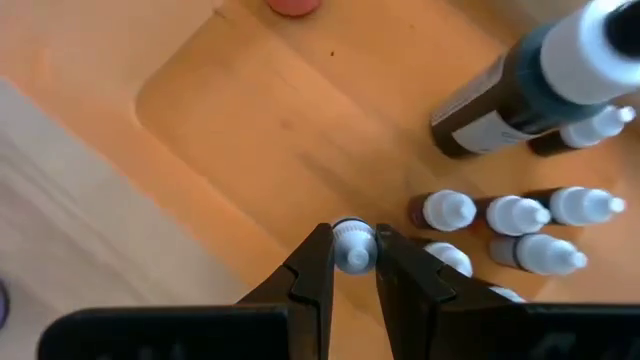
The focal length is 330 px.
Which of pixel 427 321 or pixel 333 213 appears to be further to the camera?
pixel 333 213

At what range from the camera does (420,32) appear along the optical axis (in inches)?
7.07

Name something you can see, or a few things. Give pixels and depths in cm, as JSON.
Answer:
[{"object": "tiny whitish food coloring bottle", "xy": [352, 255], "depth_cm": 9.6}, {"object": "large dark bottle", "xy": [535, 85], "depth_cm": 9.6}]

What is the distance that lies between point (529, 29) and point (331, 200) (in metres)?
0.15

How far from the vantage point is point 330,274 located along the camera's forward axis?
8.3 centimetres

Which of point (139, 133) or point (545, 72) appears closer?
point (545, 72)

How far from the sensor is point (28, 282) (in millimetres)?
156

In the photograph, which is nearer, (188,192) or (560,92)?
(560,92)

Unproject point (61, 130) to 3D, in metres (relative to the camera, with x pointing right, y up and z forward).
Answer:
(-0.136, 0.026, 0.165)

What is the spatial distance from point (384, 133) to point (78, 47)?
169mm

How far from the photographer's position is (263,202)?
16.6cm

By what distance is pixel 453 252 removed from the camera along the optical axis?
137 mm

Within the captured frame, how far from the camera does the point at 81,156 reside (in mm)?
164

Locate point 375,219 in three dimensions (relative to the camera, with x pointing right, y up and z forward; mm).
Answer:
(26, -20, 168)

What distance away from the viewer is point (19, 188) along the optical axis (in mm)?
160

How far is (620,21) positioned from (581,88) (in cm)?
1.6

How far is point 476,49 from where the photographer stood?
180 mm

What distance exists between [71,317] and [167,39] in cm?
17.4
